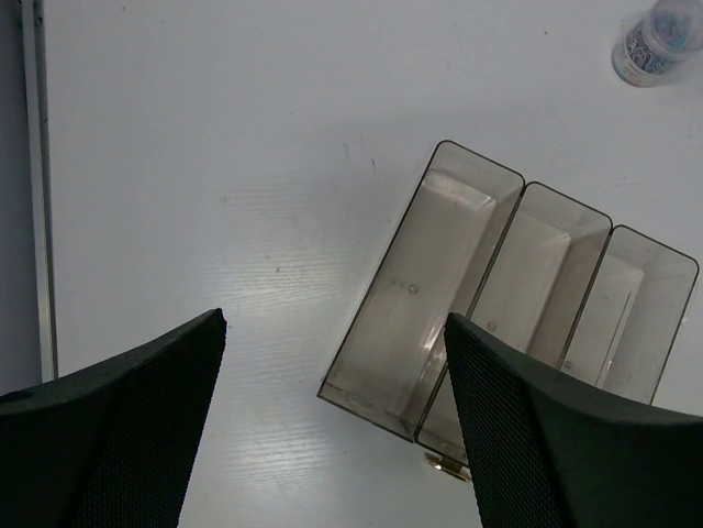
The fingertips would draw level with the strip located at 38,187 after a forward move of 0.218 m.
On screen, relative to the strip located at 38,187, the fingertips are lower.
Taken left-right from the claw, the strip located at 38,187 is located 0.281 m left.
